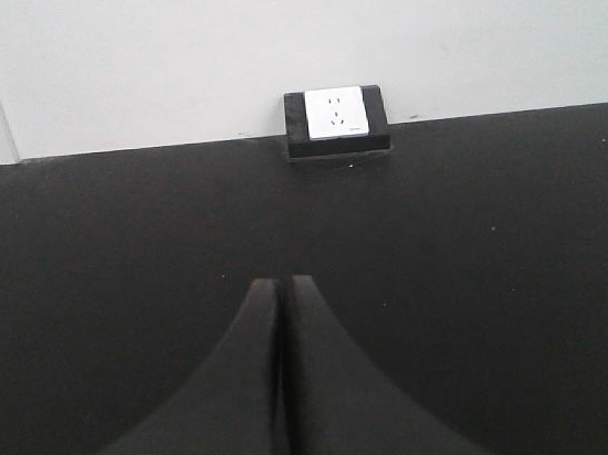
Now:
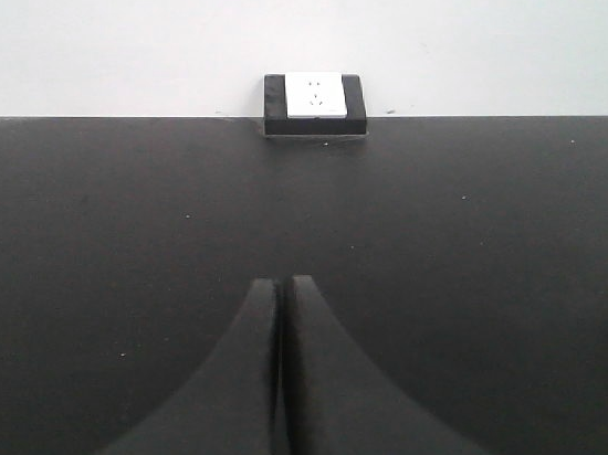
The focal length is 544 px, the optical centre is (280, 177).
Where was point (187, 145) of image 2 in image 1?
[214, 179]
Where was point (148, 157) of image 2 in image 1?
[178, 199]
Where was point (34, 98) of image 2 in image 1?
[62, 137]
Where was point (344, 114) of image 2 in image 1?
[366, 131]
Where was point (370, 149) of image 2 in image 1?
[394, 165]
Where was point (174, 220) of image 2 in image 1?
[209, 279]
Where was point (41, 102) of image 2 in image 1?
[69, 140]
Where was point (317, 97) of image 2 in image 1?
[338, 116]
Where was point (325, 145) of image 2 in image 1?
[350, 167]
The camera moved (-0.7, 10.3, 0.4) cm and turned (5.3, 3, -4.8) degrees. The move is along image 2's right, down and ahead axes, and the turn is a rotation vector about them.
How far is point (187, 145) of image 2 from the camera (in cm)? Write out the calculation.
Same point in image 1: (214, 179)
Lens distortion: small
With the camera's turn undone = (214, 179) rotated by (-5.3, -3, 4.8) degrees = (183, 223)
Disparity in y = 223 - 145 = 78 px
Pixels from centre = 223 - 177 = 46 px
Depth = (focal length * move down - pixels from centre * move ahead) / disparity = (544 * 10.3 - 46 * 0.4) / 78 = (5603.2 - 18.4) / 78 = 5584.8 / 78 = 71.6 cm
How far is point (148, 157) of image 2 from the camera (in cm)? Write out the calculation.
Same point in image 1: (178, 199)
Lens distortion: small
With the camera's turn undone = (178, 199) rotated by (-5.3, -3, 4.8) degrees = (144, 240)
Disparity in y = 240 - 157 = 83 px
Pixels from centre = 240 - 177 = 63 px
Depth = (focal length * move down - pixels from centre * move ahead) / disparity = (544 * 10.3 - 63 * 0.4) / 83 = (5603.2 - 25.2) / 83 = 5578 / 83 = 67.2 cm
